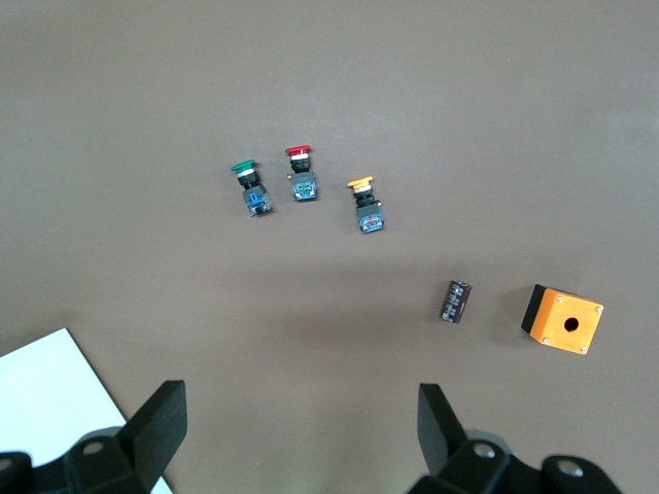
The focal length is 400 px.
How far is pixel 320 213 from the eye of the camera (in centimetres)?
61.9

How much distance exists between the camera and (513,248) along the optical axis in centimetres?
61.9

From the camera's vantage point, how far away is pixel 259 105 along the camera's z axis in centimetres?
59.6

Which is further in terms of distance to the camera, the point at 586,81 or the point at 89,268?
the point at 89,268

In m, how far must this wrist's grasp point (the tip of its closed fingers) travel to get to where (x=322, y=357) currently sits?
0.505

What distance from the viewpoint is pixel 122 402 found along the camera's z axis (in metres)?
0.675

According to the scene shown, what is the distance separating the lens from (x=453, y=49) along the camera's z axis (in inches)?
22.71

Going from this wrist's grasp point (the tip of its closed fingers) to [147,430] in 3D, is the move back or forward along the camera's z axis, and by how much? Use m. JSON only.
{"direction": "back", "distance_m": 0.045}

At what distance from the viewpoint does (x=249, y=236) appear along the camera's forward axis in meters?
0.627

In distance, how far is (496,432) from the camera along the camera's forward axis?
2.186ft

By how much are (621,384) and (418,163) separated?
0.495 meters

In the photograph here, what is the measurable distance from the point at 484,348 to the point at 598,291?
0.655ft

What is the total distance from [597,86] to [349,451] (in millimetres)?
694

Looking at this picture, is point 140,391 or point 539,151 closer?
point 539,151

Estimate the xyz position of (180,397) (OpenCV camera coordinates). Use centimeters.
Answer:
(-5.6, 5.5, 14.7)

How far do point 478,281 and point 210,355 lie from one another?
1.480 feet

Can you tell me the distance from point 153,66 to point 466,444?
0.658 m

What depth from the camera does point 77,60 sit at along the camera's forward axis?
593 mm

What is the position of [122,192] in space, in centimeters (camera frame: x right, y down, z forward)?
(-33.0, -8.7, 62.2)

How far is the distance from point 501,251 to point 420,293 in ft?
0.466

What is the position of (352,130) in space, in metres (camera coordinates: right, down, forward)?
(0.031, -0.178, 0.598)

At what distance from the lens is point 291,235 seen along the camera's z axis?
2.050ft

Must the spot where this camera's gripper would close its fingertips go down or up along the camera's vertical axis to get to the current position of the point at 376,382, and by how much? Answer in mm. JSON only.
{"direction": "down", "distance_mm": 162}

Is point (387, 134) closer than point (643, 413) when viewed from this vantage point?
Yes

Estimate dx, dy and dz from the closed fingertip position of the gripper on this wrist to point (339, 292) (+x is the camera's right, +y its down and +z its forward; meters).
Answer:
(0.022, 0.011, 0.473)
